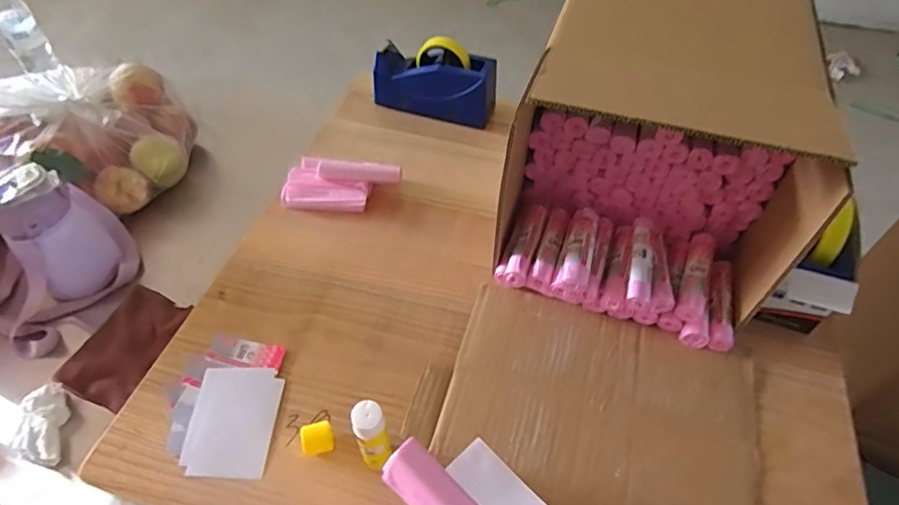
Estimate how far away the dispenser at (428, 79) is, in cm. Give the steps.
Opposite edges: (372, 67), (495, 96)
Actual size ~ 20.8 cm
Apparent size = sqrt((495 - 372)**2 + (96 - 67)**2) = 126 px
Focal length ~ 540 px
Depth = focal length * actual size / apparent size = 540 * 20.8 / 126 = 89.1 cm
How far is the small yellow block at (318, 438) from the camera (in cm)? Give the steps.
Opposite edges: (300, 442), (333, 434)
Actual size ~ 3.5 cm
Apparent size = sqrt((333 - 300)**2 + (442 - 434)**2) = 34 px
Depth = focal length * actual size / apparent size = 540 * 3.5 / 34 = 55.6 cm
